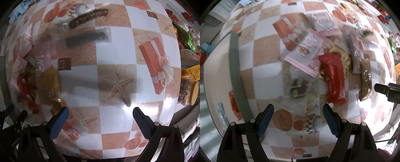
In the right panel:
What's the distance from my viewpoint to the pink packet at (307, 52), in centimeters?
11.6 centimeters
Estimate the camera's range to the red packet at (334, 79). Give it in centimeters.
10.4 centimeters
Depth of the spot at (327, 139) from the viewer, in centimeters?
12.4 centimeters
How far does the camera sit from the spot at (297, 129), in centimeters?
12.4 centimeters
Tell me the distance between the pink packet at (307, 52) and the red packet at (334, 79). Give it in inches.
2.4 inches
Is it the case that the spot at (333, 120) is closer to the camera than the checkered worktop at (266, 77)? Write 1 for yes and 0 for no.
1
